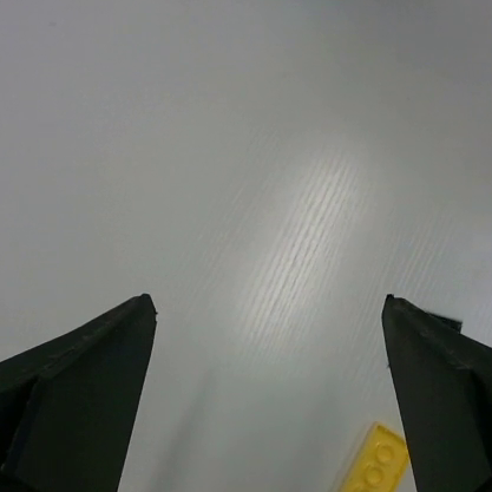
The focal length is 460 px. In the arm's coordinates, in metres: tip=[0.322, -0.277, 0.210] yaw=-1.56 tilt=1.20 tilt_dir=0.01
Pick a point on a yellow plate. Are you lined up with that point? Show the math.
Yellow plate: pixel (374, 485)
Going straight down, the gripper lands at: (279, 366)
Offset right in the image ~ 0.063 m
Offset up in the image ~ -0.079 m
Image right, in the arm's axes = (cos(yaw), sin(yaw)) = (cos(-1.56), sin(-1.56)) = (0.011, -1.000)
Image up, in the arm's axes = (-sin(yaw), cos(yaw)) = (1.000, 0.011)
Move = offset right * image right + offset up * image up = 0.063 * (0.011, -1.000) + (-0.079) * (1.000, 0.011) = (-0.078, -0.064) m
New position = tip + move = (0.322, -0.277) + (-0.078, -0.064) = (0.244, -0.341) m
Length of the move = sqrt((-0.078)**2 + (-0.064)**2) = 0.101 m
Lined up (within 0.02 m)? 0.101 >= 0.02, so no
